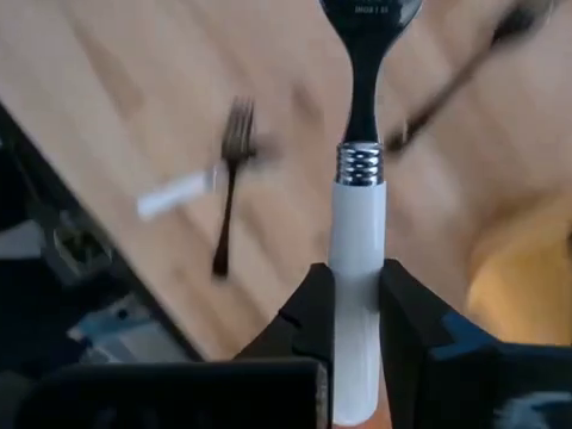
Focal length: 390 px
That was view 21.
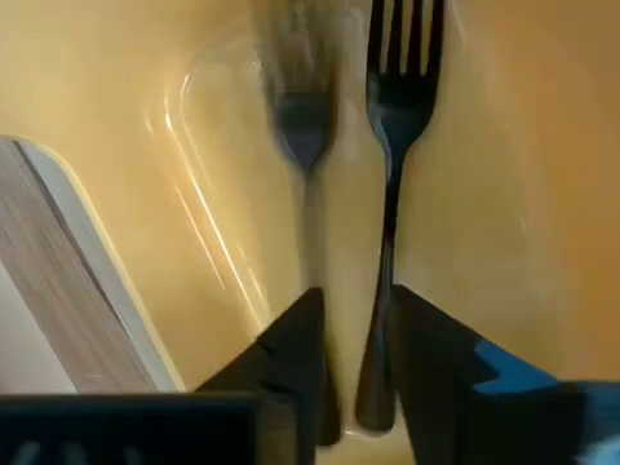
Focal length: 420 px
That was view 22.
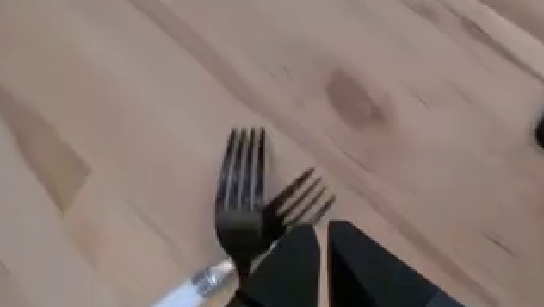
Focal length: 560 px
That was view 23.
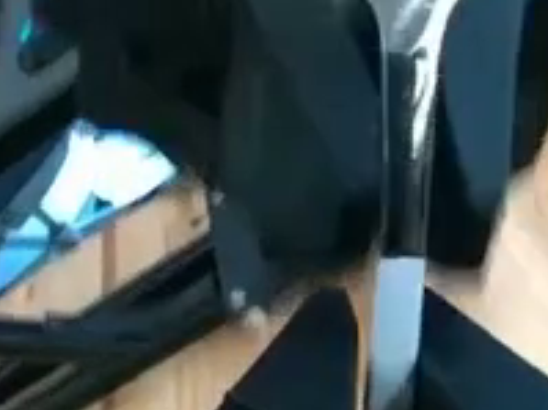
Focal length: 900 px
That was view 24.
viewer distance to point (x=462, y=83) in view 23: 9 inches
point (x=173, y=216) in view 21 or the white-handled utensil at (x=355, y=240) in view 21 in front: The white-handled utensil at (x=355, y=240) in view 21
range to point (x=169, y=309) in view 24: 22 inches
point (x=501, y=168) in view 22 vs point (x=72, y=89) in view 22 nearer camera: Point (x=72, y=89) in view 22
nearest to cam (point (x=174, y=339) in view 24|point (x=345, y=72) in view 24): Point (x=345, y=72) in view 24
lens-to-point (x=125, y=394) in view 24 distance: 22 inches
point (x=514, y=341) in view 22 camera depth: 6 inches
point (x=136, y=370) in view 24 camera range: 22 inches
